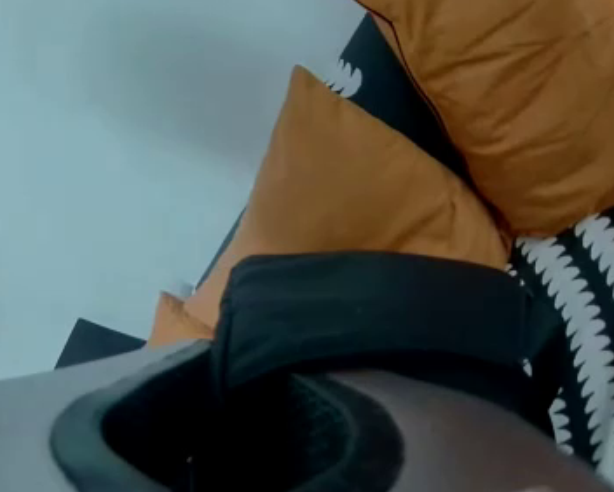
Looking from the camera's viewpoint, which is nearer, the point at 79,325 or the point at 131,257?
the point at 131,257

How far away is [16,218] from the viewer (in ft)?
1.61

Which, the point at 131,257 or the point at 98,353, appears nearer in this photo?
the point at 131,257

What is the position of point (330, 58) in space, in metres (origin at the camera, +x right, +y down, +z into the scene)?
(0.053, -0.297, 0.374)

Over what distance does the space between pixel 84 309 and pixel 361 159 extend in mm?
1192

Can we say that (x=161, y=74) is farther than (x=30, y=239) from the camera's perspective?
No

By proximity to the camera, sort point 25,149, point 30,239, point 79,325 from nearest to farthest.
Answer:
1. point 25,149
2. point 30,239
3. point 79,325

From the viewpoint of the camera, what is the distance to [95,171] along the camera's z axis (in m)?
0.44

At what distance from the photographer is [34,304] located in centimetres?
83.2

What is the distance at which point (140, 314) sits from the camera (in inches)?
34.76

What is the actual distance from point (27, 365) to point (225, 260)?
1924 mm

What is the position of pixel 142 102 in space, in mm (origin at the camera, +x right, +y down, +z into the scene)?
(-284, -259, 366)

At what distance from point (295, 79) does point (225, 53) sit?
0.15 m

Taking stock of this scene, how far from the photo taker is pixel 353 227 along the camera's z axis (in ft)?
1.15

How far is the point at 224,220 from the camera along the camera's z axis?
0.59 metres

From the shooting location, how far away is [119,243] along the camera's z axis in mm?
605

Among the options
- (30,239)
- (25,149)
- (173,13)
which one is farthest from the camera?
(30,239)

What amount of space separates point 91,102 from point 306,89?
1.336ft

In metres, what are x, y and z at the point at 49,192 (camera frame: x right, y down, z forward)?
(-0.642, -0.123, 0.456)

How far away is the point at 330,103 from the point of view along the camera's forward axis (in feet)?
0.99

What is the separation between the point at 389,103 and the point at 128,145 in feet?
1.57

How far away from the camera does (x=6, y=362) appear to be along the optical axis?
0.96 metres

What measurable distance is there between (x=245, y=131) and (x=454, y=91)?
335 millimetres
